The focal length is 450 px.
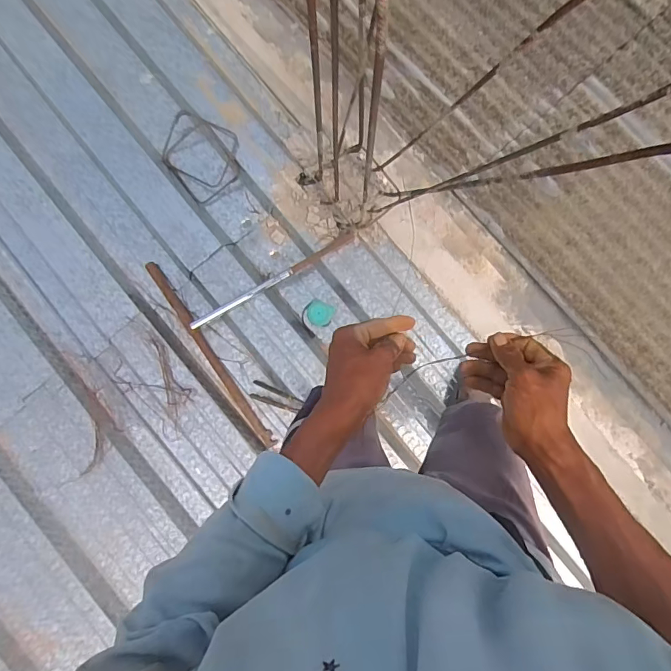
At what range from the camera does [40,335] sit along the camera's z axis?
4.897ft

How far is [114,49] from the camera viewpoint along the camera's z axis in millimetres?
1491

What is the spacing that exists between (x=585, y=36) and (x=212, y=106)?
1616mm

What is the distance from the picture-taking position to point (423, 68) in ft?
6.472

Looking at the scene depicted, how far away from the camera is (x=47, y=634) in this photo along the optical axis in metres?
1.456

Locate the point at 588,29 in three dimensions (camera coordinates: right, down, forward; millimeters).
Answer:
(1068, -1294, 1911)

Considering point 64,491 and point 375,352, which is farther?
point 64,491

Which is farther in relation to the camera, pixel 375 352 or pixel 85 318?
pixel 85 318

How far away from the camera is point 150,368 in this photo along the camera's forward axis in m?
1.423

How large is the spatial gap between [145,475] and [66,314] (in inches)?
22.97

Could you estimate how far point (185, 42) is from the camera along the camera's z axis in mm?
1416

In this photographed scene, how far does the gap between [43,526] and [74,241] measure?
90.5 cm

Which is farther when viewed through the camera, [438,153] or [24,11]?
[438,153]

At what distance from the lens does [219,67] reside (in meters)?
1.514

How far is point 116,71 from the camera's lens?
1.484 meters

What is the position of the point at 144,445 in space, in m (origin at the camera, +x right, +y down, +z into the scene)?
(-0.609, 0.352, 1.444)

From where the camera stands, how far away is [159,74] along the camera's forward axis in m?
1.472

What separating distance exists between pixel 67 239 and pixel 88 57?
611 mm

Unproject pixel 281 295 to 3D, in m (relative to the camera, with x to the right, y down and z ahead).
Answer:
(-0.173, -0.130, 1.455)

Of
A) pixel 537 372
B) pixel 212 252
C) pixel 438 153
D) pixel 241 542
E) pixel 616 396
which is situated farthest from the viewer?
pixel 438 153

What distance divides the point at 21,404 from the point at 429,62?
2071 mm

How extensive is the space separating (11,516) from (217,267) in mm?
1009

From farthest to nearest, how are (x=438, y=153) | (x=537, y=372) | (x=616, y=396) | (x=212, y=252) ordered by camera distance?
(x=438, y=153)
(x=616, y=396)
(x=212, y=252)
(x=537, y=372)
